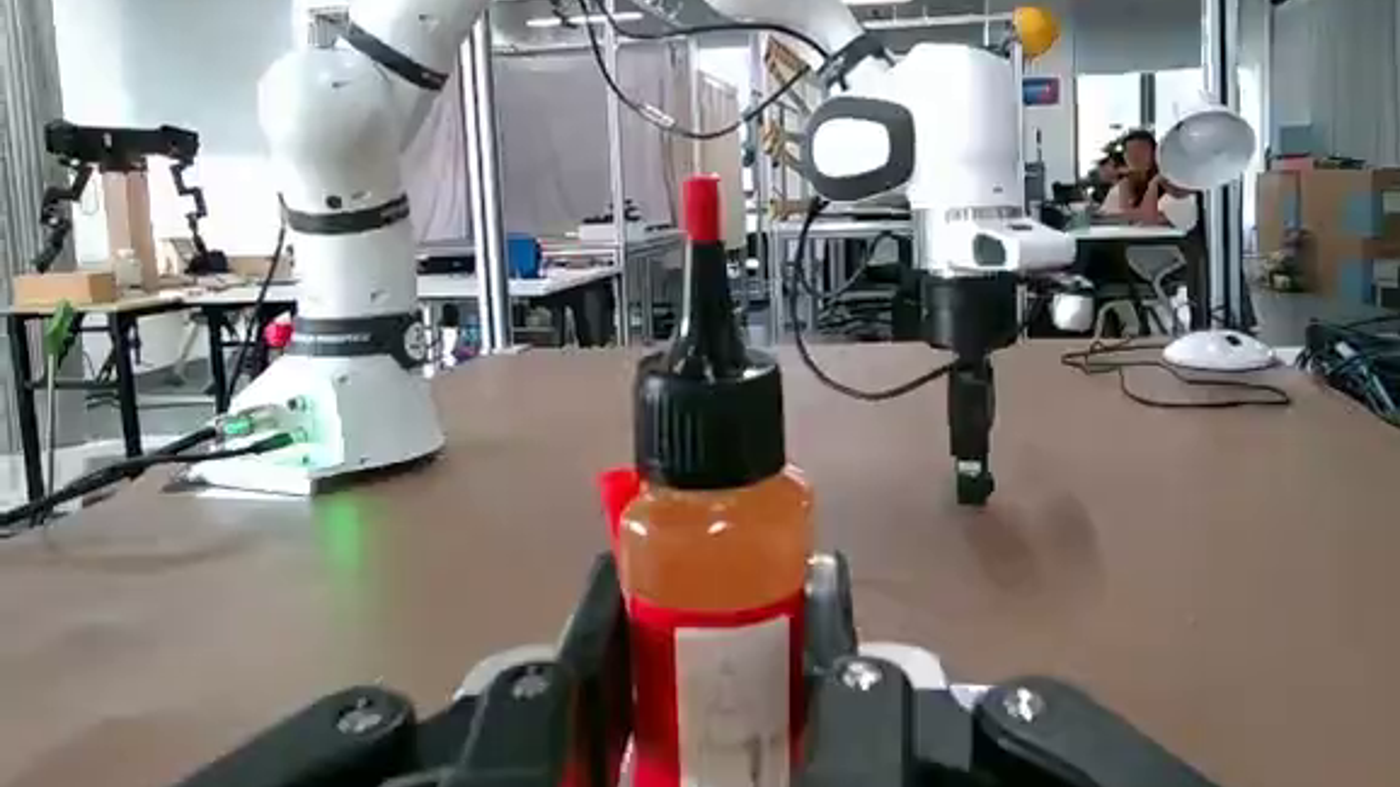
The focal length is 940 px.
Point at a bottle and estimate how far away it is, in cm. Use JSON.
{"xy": [718, 519], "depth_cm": 12.1}
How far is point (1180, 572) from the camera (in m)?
0.603
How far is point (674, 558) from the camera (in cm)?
12.1
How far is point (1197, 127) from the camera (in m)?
1.123
